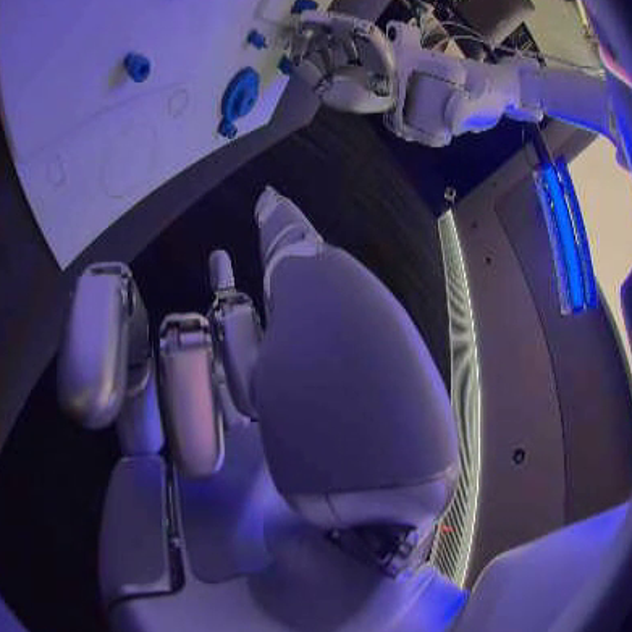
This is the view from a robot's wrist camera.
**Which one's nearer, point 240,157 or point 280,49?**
Should be point 280,49.

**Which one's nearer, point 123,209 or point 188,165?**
Should be point 123,209.

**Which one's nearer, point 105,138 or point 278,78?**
Should be point 105,138.

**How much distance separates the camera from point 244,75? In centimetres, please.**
It's 17.7 centimeters away.

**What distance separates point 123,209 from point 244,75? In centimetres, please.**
Roughly 18.3 centimeters.

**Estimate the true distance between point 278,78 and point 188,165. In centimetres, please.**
About 18.9 centimeters apart.

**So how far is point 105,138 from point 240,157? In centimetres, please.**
Best guess: 33.7 centimeters.

